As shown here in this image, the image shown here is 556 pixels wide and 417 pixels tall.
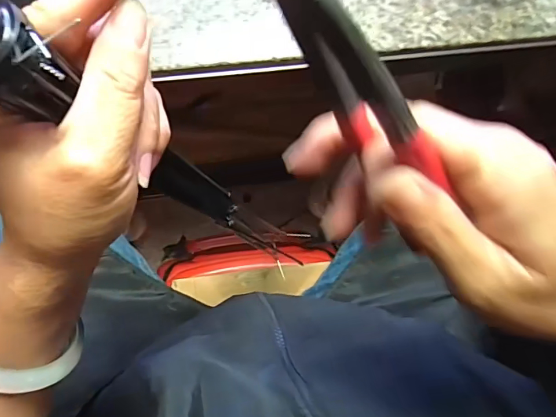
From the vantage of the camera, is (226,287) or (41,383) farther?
(226,287)

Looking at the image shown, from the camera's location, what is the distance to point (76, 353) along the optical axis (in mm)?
224

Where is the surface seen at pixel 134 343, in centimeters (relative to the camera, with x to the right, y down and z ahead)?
(-15.1, 13.7, 44.9)

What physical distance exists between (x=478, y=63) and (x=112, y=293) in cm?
90.6

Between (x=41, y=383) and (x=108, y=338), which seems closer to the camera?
(x=41, y=383)

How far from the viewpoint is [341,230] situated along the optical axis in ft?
0.68

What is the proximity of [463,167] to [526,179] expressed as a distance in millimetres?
19

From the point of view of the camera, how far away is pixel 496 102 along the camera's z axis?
1.01m

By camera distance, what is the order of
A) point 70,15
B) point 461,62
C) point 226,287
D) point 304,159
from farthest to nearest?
point 461,62 > point 226,287 > point 304,159 > point 70,15

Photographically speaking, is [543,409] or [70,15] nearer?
[70,15]

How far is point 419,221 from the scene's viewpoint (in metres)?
0.16

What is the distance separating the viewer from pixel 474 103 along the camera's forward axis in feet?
3.44

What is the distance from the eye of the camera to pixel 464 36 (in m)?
0.35

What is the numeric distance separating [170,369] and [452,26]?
1.092 ft

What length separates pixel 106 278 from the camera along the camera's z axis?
444 mm

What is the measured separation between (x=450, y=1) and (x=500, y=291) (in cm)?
28.2

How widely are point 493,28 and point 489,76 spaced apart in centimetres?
69.8

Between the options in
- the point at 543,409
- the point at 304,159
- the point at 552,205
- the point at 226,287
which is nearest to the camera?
the point at 552,205

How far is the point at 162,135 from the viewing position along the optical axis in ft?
0.57

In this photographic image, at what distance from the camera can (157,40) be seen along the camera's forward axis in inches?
12.72

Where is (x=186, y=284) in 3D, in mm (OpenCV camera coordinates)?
(-127, 101, 591)

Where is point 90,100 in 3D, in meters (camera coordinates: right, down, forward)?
(-0.060, -0.034, 0.129)

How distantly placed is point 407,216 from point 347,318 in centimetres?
27.5
